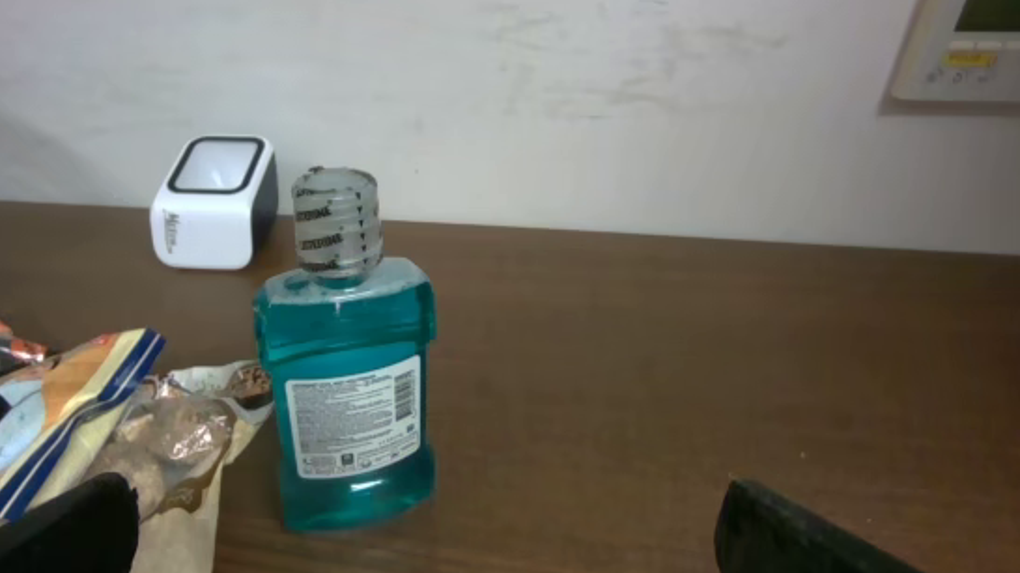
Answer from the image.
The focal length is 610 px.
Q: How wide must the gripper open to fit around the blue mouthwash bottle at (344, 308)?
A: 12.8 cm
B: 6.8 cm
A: B
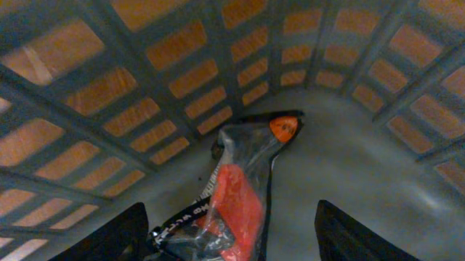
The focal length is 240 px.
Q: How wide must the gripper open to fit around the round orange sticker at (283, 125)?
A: 1.7 cm
